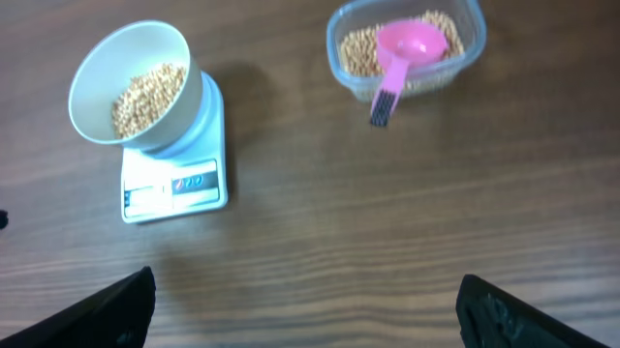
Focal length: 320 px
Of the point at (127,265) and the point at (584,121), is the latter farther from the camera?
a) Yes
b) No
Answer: b
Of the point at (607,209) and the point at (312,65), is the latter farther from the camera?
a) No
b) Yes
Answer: b
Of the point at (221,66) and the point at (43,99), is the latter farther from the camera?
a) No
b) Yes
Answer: b
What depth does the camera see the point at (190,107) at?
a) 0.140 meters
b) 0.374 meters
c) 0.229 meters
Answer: b
